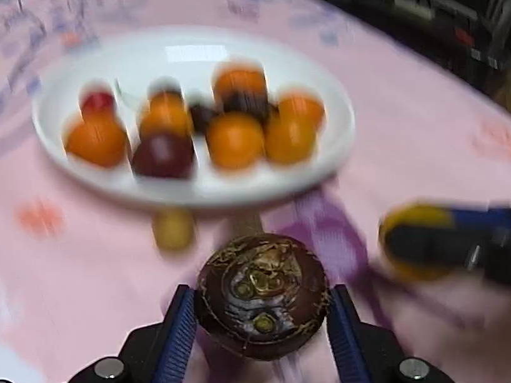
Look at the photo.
**Told to pick the object farther left in the photo, which should the robot choose: the red cherry tomato at 97,101 or the dark brown fruit at 263,298?**
the red cherry tomato

**Someone sees this photo reflected in a mirror. Which half, left or right, should they look at to find the red cherry tomato at 97,101?**
right

**Which of the red cherry tomato at 97,101 or the dark brown fruit at 263,298 could a straight wire from the camera reach using the shorter length?**
the dark brown fruit

**Leaving out the nearer of the dark brown fruit at 263,298 and the red cherry tomato at 97,101 to the camera, is the dark brown fruit at 263,298 the one left?**
no

